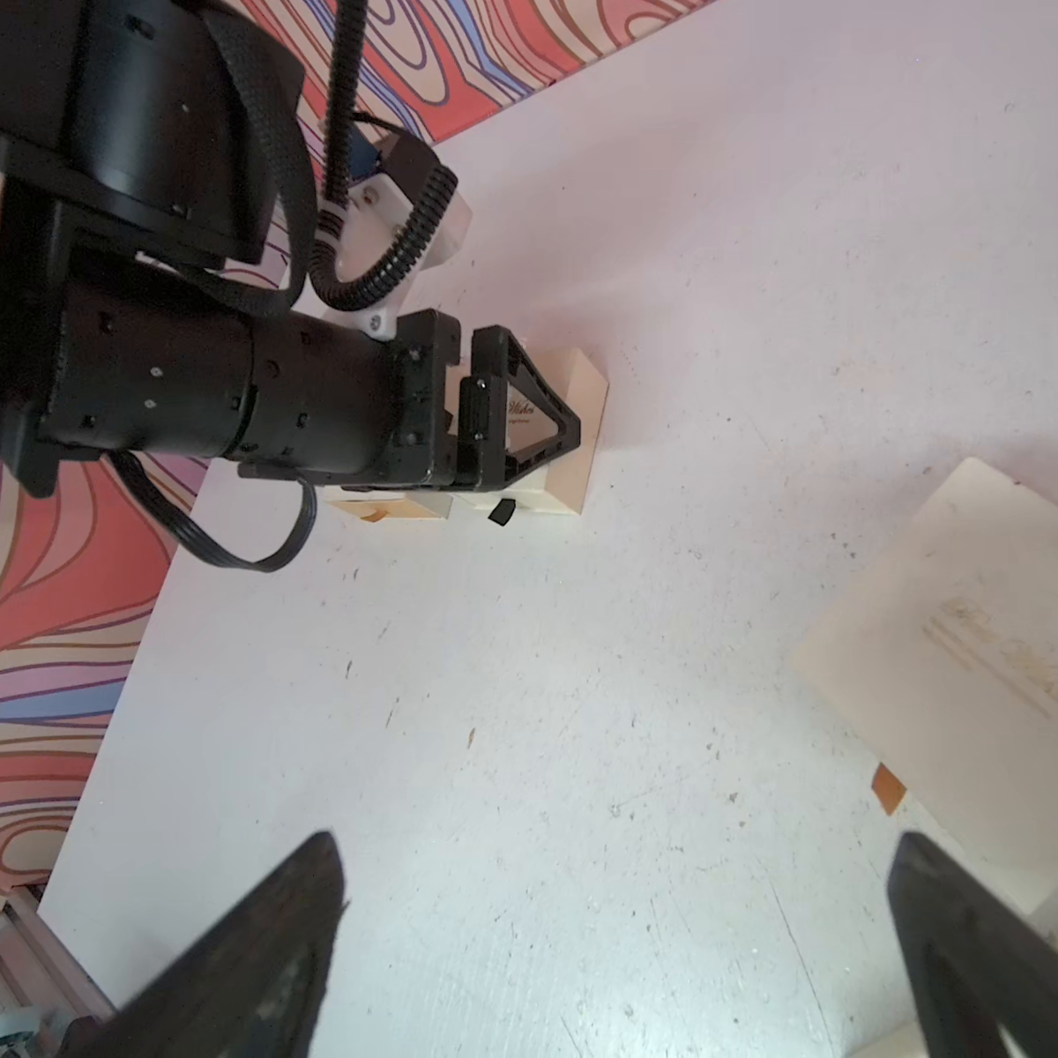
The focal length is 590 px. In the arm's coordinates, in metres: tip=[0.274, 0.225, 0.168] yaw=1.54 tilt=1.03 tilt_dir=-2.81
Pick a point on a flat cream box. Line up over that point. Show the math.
Flat cream box: pixel (1033, 659)
Where the gripper would land: (833, 857)
Error right in the picture ≈ 0.073 m
Error up in the picture ≈ 0.050 m
Picture right, in the arm's axes = (cos(yaw), sin(yaw)) = (cos(1.54), sin(1.54)) = (0.031, 1.000)
Picture up, in the arm's axes = (-sin(yaw), cos(yaw)) = (-1.000, 0.031)
Move = error right × picture right + error up × picture up = 0.073 × (0.031, 1.000) + 0.050 × (-1.000, 0.031) = (-0.048, 0.075) m
Goal = tip + move = (0.274, 0.225) + (-0.048, 0.075) = (0.226, 0.300) m
Length of the move = √((-0.048)² + 0.075²) = 0.089 m
Lined up before the move (within 0.02 m)? 0.089 ≥ 0.02, so no
